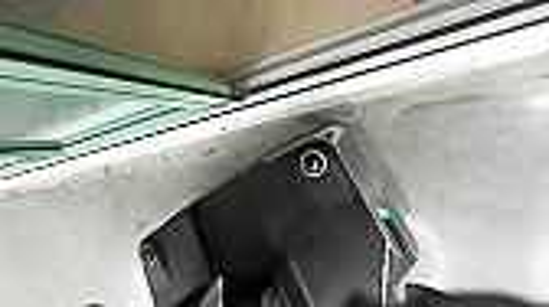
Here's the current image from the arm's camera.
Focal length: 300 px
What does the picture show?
A black device with round fittings and a small teal light sits in front of a pale surface, near a green-edged glass panel and a light-coloured track.
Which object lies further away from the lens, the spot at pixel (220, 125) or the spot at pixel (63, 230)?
the spot at pixel (63, 230)
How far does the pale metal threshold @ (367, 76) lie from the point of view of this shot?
76.1 cm
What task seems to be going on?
The gripper may be working near a glass door or window, but the exact task isn't clear.
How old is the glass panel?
Can't tell from the photo.
